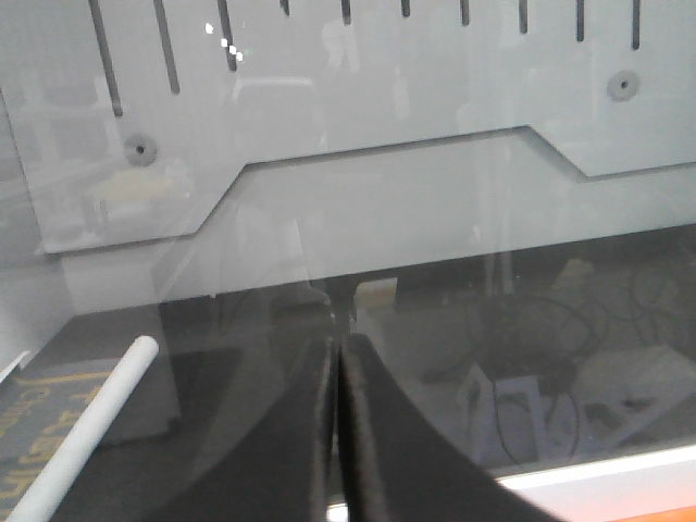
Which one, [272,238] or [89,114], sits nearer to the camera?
[89,114]

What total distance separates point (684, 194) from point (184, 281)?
971mm

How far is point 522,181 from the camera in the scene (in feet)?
3.263

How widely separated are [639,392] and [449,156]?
1.715 feet

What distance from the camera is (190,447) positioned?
57.1 cm

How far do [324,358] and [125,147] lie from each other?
896mm

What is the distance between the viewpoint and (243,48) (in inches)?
34.57

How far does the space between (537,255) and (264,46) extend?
1.994 feet

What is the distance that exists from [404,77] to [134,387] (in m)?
0.640

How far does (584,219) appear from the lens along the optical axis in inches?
40.63

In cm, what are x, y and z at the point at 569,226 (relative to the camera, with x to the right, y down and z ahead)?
(45.0, -2.4, 103.4)

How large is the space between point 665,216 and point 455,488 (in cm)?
116.7

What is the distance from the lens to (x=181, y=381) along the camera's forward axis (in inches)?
28.00

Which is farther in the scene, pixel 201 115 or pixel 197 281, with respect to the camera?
pixel 197 281

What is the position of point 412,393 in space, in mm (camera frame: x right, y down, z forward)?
(88, 177, 614)

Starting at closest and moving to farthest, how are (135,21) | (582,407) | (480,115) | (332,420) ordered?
(332,420) < (582,407) < (135,21) < (480,115)

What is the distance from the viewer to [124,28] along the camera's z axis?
0.854 meters

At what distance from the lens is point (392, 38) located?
2.924 ft

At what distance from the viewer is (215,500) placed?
2.40 inches

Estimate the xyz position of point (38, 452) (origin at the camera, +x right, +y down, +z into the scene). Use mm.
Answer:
(-328, 236, 593)

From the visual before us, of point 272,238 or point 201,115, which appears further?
point 272,238

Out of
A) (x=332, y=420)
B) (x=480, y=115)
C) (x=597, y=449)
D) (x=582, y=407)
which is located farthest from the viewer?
(x=480, y=115)

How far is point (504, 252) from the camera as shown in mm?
1023
